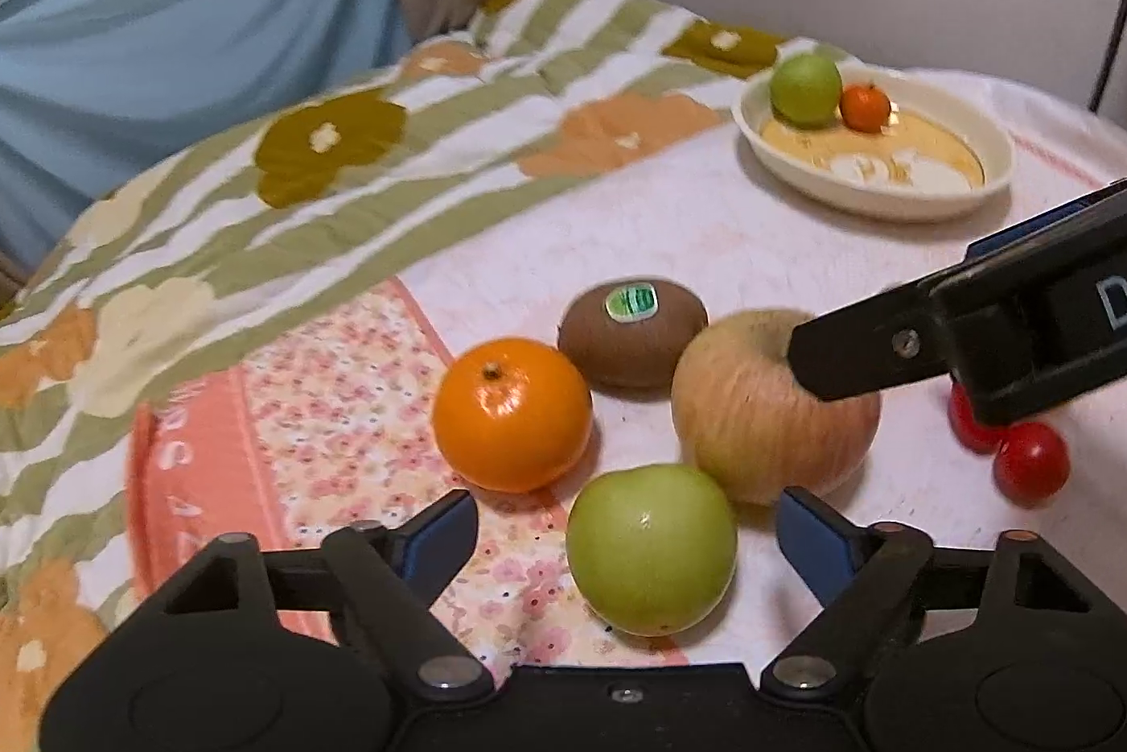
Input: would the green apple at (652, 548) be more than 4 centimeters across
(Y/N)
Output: Y
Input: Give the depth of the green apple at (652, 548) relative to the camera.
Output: About 166 millimeters from the camera.
